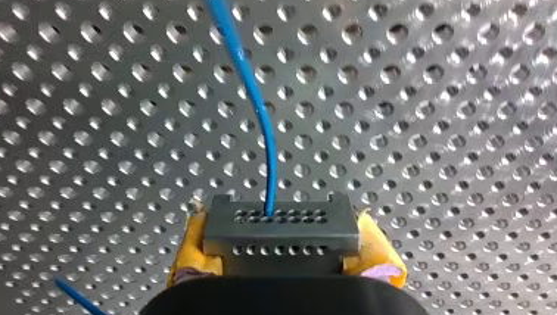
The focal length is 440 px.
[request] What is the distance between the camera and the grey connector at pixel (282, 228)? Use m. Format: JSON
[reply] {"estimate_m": 0.126}
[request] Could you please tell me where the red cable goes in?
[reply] The cable is blue, not red.
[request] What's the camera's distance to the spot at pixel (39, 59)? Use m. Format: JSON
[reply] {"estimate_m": 0.217}
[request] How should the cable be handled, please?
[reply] Move it gently and avoid tugging or bending it sharply, so it doesn't come loose.
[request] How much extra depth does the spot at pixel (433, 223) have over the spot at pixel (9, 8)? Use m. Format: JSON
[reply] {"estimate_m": 0.074}
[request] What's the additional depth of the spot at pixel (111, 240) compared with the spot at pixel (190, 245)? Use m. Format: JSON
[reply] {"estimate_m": 0.166}
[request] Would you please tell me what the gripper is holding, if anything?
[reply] A grey block with rows of holes.
